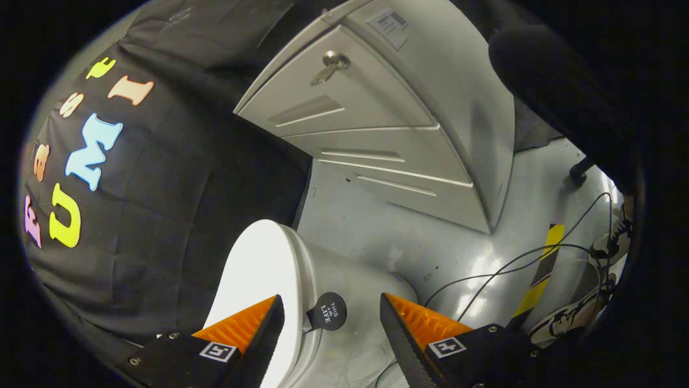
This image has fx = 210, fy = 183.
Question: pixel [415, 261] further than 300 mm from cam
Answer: yep

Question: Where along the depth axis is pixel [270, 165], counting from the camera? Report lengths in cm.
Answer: 114.0 cm

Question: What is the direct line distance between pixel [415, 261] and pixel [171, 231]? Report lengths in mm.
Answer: 1010 mm

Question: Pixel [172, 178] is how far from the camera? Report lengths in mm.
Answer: 750 mm

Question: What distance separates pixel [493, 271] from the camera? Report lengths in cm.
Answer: 33.8 cm

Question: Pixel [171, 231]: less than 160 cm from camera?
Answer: yep

